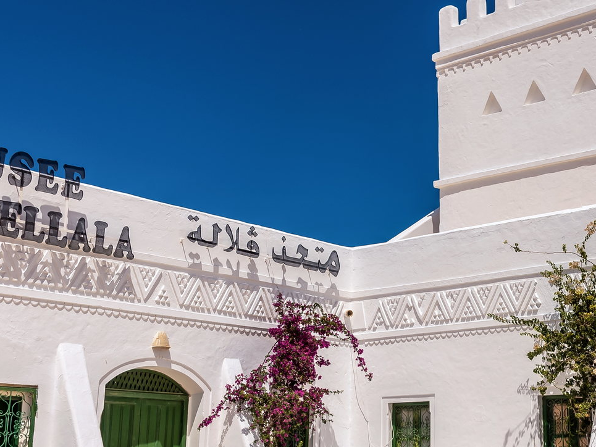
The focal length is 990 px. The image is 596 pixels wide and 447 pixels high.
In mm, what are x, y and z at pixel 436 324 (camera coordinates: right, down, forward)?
(1892, 1376, 13351)

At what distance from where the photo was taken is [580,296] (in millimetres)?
11250

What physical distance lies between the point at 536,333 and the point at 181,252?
4.52 m

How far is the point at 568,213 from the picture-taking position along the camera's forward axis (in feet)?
40.2

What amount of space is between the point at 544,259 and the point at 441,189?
4883mm

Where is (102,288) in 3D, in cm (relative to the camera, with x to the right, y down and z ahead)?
(-219, 73, 1171)

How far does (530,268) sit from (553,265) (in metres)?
0.40

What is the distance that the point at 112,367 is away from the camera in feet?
38.3

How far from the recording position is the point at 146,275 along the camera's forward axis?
12145 mm

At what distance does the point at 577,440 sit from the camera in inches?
452

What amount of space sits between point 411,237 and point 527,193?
2.04m

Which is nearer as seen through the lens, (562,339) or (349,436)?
(562,339)

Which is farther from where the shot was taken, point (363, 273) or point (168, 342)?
point (363, 273)

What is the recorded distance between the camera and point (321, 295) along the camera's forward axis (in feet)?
46.7

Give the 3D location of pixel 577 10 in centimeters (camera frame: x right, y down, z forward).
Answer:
(450, -344, 1549)

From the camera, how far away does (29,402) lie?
10910 millimetres

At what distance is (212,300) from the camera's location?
12.8m

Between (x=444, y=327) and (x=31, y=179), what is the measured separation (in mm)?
5554

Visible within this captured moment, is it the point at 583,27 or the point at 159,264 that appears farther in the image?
the point at 583,27

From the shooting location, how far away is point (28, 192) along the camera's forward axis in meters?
11.2

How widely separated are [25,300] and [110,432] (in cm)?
195
